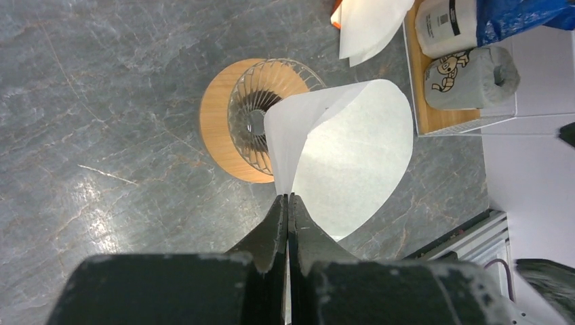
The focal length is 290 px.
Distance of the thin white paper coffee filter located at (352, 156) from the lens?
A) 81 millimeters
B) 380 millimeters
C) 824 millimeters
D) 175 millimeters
D)
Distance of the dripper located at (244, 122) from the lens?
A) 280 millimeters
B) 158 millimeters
A)
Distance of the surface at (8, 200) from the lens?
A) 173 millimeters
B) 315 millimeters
B)
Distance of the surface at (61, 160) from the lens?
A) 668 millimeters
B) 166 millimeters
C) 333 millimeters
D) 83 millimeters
C)
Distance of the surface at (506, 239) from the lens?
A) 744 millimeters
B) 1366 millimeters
A)
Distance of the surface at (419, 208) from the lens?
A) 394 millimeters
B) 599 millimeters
B)
